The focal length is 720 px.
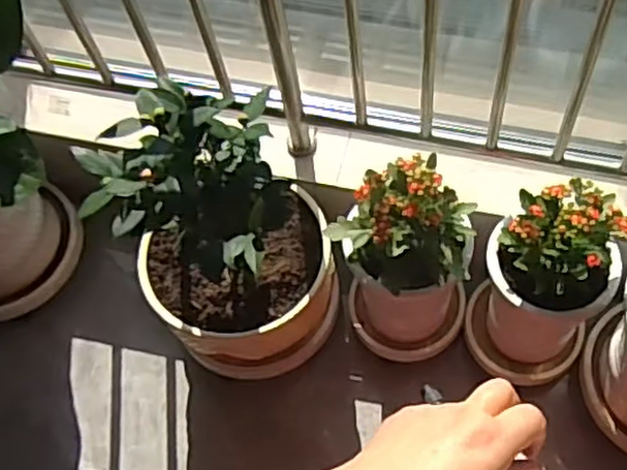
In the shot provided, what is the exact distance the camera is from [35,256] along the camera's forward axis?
156.7 centimetres

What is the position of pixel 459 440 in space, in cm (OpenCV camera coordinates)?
(8.5, 12.0, 40.9)

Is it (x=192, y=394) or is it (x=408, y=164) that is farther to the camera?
(x=192, y=394)

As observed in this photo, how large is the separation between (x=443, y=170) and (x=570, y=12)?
39.5 centimetres

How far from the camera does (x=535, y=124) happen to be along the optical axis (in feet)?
4.02

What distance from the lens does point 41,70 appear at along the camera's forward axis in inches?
55.86

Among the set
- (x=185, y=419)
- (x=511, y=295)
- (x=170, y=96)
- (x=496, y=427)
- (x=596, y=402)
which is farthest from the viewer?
(x=185, y=419)

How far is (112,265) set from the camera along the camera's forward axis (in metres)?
1.62

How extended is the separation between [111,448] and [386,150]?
2.688 feet

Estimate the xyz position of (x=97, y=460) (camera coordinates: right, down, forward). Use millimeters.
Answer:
(-427, 454, 1499)

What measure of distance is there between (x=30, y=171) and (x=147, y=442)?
598 mm

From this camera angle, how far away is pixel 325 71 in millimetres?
1458

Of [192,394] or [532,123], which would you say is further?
[192,394]

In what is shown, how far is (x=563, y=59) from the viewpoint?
4.267 ft

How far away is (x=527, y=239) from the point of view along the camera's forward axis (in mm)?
1061

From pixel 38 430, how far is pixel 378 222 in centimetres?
90.0

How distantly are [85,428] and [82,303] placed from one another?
0.872ft

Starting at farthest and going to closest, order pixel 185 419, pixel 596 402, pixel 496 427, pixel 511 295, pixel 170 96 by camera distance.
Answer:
pixel 185 419
pixel 596 402
pixel 511 295
pixel 170 96
pixel 496 427

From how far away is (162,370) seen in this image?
1556 millimetres

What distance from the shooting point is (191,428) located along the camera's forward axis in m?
1.50

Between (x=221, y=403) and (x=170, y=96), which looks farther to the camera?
(x=221, y=403)

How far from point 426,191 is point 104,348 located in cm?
85.5

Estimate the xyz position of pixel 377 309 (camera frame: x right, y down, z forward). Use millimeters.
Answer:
(133, 152, 1452)
